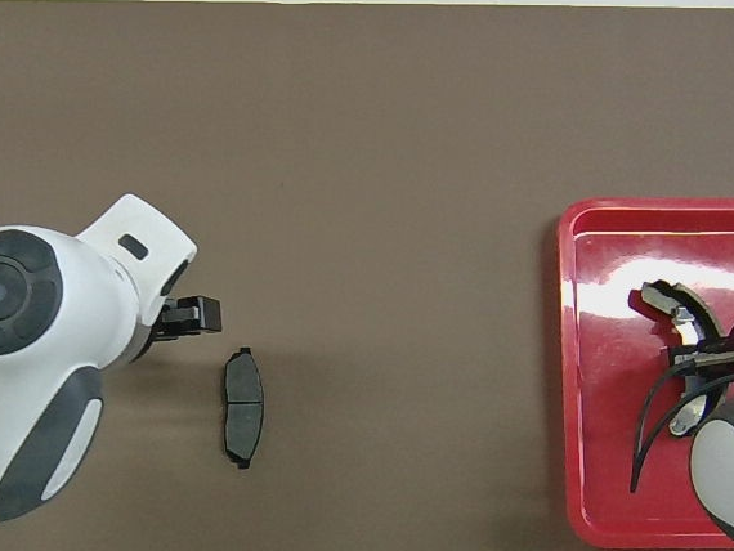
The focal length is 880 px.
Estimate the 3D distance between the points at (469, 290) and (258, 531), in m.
0.313
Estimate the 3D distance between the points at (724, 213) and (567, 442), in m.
0.272
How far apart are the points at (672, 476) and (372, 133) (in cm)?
44.5
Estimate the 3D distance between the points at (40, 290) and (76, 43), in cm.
52.3
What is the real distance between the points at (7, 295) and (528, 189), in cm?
59.1
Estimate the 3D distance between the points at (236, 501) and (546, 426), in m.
0.307
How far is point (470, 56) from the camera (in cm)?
89.2
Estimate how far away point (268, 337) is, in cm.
86.2
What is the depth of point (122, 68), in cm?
89.3
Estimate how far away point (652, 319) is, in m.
0.856
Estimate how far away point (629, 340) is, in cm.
85.6
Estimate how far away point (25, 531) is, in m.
0.844
